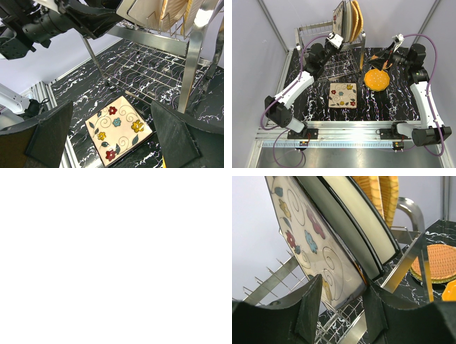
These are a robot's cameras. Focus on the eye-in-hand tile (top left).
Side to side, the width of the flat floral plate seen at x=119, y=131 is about 0.208 metres.
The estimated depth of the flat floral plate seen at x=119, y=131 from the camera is 0.531 metres.
